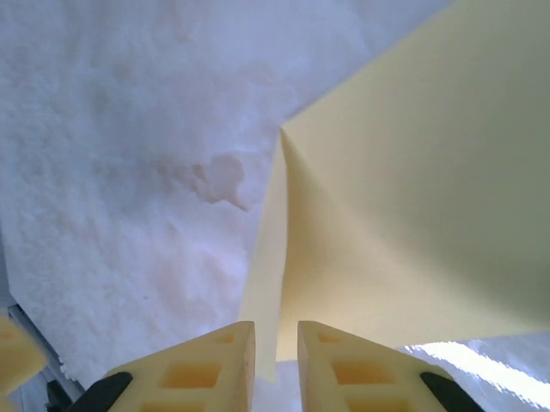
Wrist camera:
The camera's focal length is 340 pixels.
What depth would a depth sensor at the camera report for pixel (111, 196)?
Options: 38.6 cm | 25.6 cm
25.6 cm
I need to know: is pixel (272, 103) over 35 cm from the camera?
Options: No | Yes
No
the camera and pixel (227, 227) more than 40 cm apart?
Options: Yes | No
No
Looking at this photo, is pixel (86, 269) or pixel (145, 372) farther from where the picture was taken?
Options: pixel (86, 269) | pixel (145, 372)
pixel (86, 269)
